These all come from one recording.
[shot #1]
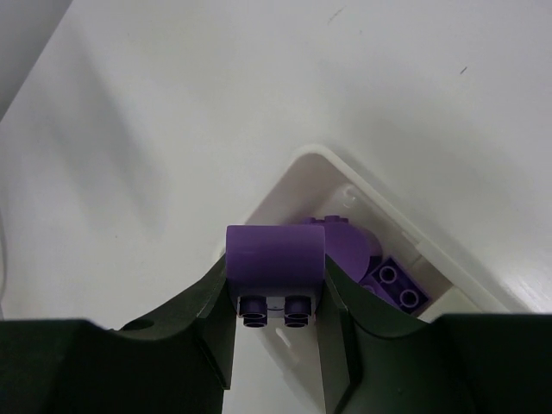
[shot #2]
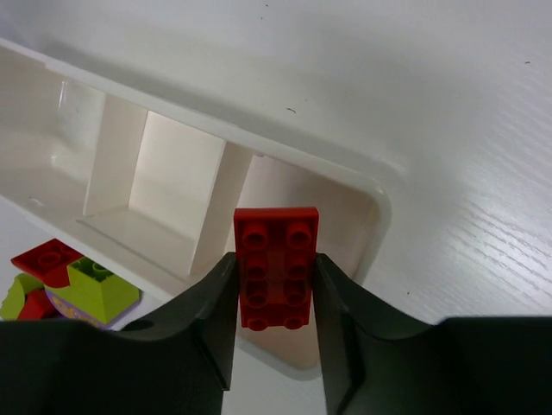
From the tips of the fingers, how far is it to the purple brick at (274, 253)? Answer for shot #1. 40 mm
